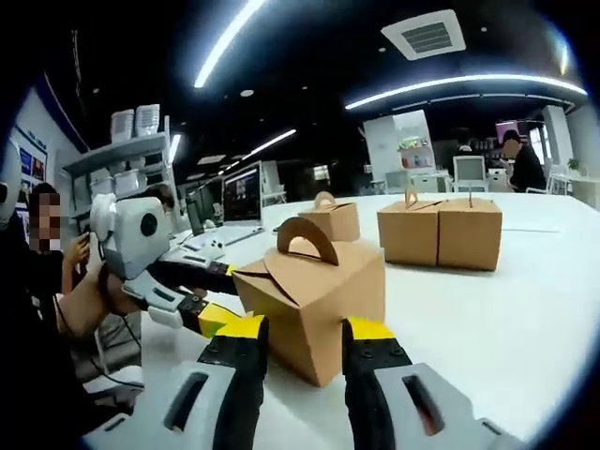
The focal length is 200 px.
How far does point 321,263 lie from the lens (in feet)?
0.47

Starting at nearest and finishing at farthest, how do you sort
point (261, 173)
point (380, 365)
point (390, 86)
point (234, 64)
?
point (380, 365) < point (261, 173) < point (234, 64) < point (390, 86)

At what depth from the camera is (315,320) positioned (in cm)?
10.3

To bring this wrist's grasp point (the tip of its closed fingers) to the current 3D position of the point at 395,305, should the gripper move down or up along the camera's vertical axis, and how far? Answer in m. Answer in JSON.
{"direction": "down", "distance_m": 0.032}

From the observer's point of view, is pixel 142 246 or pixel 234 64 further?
pixel 234 64

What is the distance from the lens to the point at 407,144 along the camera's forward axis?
3272 mm

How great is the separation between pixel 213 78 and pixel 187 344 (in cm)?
294.9

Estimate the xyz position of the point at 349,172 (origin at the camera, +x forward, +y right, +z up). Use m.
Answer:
(4.906, 1.150, 1.412)

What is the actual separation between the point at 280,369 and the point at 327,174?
506.8 centimetres

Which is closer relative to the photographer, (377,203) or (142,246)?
(142,246)

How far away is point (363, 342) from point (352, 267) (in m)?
0.06

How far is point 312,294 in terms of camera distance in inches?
4.21

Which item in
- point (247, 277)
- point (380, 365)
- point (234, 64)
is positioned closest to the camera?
point (380, 365)

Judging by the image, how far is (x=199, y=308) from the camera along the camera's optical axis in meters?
0.13

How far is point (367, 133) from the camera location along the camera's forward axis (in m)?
4.74

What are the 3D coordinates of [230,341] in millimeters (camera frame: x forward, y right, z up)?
(78, -35, -55)

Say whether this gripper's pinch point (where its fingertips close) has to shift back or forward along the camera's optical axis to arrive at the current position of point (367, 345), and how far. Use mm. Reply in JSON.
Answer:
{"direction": "back", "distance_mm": 51}

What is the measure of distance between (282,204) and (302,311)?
4.854ft

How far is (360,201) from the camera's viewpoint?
1.00 meters

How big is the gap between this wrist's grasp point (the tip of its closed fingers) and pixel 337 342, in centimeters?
2.9

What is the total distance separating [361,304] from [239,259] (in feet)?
1.25

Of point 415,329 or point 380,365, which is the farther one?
point 415,329

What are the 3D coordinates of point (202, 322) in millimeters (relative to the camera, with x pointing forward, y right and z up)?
(125, -78, -74)

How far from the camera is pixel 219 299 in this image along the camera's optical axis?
0.908ft

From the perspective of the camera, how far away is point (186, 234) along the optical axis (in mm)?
1105

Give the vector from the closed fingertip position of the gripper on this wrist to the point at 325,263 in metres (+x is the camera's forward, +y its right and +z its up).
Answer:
(0.015, 0.004, 0.028)

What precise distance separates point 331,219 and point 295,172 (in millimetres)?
4881
